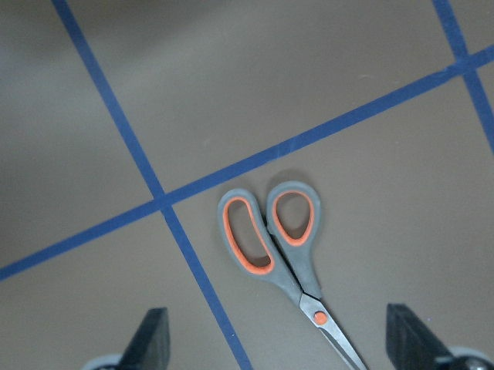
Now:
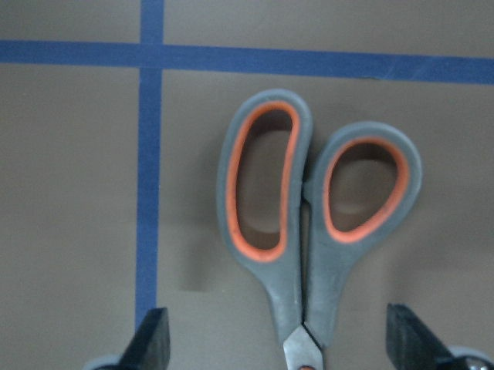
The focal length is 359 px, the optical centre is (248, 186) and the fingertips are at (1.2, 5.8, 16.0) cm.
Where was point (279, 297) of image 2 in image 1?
[284, 285]
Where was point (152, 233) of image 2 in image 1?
[207, 284]
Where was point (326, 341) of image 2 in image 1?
[319, 295]
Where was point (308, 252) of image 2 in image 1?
[286, 257]
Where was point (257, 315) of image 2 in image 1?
[281, 299]
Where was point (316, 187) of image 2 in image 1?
[272, 226]
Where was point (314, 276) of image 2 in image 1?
[295, 267]
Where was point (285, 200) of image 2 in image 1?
[262, 239]
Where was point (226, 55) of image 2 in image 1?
[198, 183]
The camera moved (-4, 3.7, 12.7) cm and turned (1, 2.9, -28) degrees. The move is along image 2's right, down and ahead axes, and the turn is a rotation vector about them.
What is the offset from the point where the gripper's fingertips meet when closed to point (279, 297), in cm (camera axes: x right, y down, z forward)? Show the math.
In image 1: (284, 285)
Lens distortion: small
Without the rotation = (284, 285) rotated by (-1, -2.9, 28) degrees = (214, 292)
Shift in x = 214 − 279 = -65 px
Pixels from centre = 214 − 248 = -34 px
Depth = (focal length × move right − pixels from centre × move ahead) / shift = (359 × (-4) − (-34) × 12.7) / (-65) = (-1436 − (-431.8)) / (-65) = -1004.2 / (-65) = 15.4 cm
Right of the camera = (x − centre x) × depth / focal length = (279 − 248) × 15.4 / 359 = 1.3 cm
Down from the camera = (y − centre y) × depth / focal length = (297 − 186) × 15.4 / 359 = 4.8 cm
From the fingertips = (right, down, depth) − fingertips = (1.3, 4.8, 15.4) − (1.2, 5.8, 16.0) = (0.1, -1.0, -0.6) cm
Would the fingertips close on that exact spot? maybe
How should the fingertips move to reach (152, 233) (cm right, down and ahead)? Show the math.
In image 1: (207, 284)
Lens distortion: small, but the shift is too small to rely on once the turn is undone
Depth by eye ≈ 16.2 cm
Right of the camera = (x − centre x) × depth / focal length = (152 − 248) × 16.2 / 359 = -4.3 cm
Down from the camera = (y − centre y) × depth / focal length = (233 − 186) × 16.2 / 359 = 2.1 cm
From the fingertips = (right, down, depth) − fingertips = (-4.3, 2.1, 16.2) − (1.2, 5.8, 16.0) = (-5.5, -3.7, 0.2) cm
Would the fingertips close on that exact spot? no
